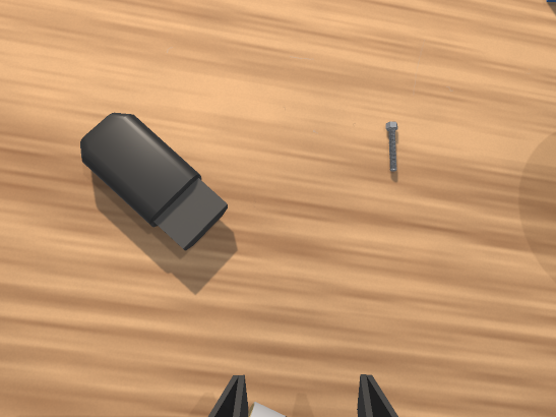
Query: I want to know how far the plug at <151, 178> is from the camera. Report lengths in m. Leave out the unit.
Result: 0.166
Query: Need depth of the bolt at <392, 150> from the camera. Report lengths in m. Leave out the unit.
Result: 0.189
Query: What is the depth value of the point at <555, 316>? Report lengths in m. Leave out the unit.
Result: 0.181
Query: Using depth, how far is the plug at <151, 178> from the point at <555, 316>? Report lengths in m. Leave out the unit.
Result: 0.174
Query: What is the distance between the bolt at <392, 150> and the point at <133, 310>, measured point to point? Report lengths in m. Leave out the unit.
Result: 0.124
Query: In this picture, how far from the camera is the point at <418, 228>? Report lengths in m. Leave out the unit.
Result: 0.185
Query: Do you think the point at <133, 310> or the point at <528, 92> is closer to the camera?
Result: point at <133, 310>
